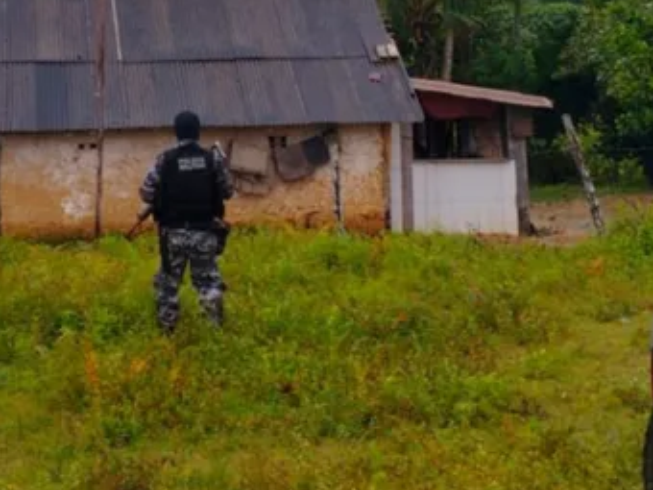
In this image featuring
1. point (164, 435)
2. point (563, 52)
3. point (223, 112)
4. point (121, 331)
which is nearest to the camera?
point (164, 435)

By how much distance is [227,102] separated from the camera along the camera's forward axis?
1700 centimetres

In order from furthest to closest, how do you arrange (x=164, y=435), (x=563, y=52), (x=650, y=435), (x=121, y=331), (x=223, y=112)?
1. (x=563, y=52)
2. (x=223, y=112)
3. (x=121, y=331)
4. (x=164, y=435)
5. (x=650, y=435)

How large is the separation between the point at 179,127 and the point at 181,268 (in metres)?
0.97

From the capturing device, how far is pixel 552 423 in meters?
6.67

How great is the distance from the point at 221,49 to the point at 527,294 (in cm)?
916

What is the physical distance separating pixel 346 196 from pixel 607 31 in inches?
190

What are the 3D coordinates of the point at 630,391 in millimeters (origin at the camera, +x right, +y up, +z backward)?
(1750, -839, -7204)

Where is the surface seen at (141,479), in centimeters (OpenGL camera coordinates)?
(-86, -109, -590)

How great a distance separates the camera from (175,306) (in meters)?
8.80

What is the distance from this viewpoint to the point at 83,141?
54.9 feet

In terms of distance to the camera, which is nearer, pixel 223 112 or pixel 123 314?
pixel 123 314

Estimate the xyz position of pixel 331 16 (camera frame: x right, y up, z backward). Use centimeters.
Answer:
(7, 342, -1877)

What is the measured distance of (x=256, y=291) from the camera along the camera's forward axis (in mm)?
10470

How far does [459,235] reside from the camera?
16.0m

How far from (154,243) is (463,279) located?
17.4ft

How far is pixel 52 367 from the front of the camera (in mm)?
7914

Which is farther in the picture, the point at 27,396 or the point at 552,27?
the point at 552,27

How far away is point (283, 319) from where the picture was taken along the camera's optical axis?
8.85 m

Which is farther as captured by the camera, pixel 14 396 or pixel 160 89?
pixel 160 89

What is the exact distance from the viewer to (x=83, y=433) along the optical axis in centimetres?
666

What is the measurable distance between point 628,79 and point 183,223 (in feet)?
32.7

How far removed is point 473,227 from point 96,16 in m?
6.22
